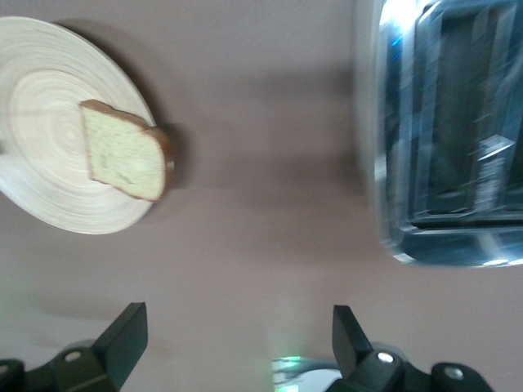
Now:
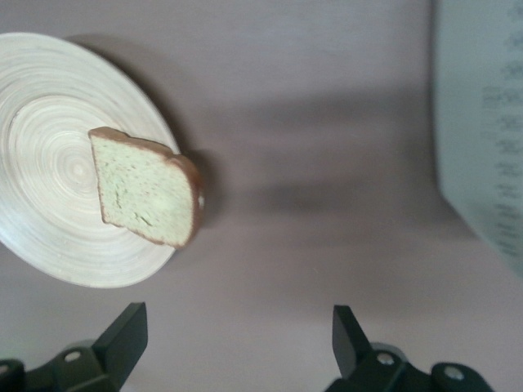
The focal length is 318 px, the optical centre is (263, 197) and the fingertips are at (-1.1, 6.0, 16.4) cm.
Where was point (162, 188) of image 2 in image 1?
[140, 153]
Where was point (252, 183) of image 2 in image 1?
[215, 153]
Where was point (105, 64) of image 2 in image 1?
[94, 49]
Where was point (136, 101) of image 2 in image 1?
[119, 80]
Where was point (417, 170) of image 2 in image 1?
[343, 147]
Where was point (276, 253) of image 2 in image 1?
[235, 212]
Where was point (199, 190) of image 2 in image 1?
[170, 156]
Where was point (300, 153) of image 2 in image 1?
[253, 130]
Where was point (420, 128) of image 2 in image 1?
[345, 112]
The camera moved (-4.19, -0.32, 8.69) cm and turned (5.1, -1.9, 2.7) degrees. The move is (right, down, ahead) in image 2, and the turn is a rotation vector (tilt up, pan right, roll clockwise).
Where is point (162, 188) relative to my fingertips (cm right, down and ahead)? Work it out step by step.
Same point in image 1: (140, 153)
Lens distortion: small, but the parallax is too slight for a reliable depth
Estimated depth ~ 32.1 cm
Right of the camera = (x - centre x) * depth / focal length = (162 - 263) * 32.1 / 318 = -10.2 cm
Down from the camera = (y - centre y) * depth / focal length = (188 - 197) * 32.1 / 318 = -0.9 cm
From the fingertips = (right, down, depth) - fingertips = (-10.2, -0.9, 32.1) - (-1.1, 6.0, 16.4) = (-9.1, -6.9, 15.7) cm
If I closed now, would that point be between the fingertips? no
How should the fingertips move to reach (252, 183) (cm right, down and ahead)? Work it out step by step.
Same point in image 1: (215, 153)
Lens distortion: small
Without the rotation = (215, 153) rotated by (-5.1, 1.9, -2.7) degrees = (225, 184)
Shift in x = 225 - 252 = -27 px
Pixels from centre = 225 - 263 = -38 px
Depth = (focal length * move right - pixels from centre * move ahead) / shift = (318 * (-4.19) - (-38) * 8.69) / (-27) = (-1332.42 - (-330.22)) / (-27) = -1002.2 / (-27) = 37.1 cm
Right of the camera = (x - centre x) * depth / focal length = (252 - 263) * 37.1 / 318 = -1.3 cm
Down from the camera = (y - centre y) * depth / focal length = (183 - 197) * 37.1 / 318 = -1.6 cm
From the fingertips = (right, down, depth) - fingertips = (-1.3, -1.6, 37.1) - (-1.1, 6.0, 16.4) = (-0.2, -7.6, 20.7) cm
If I closed now, would that point be between the fingertips? no
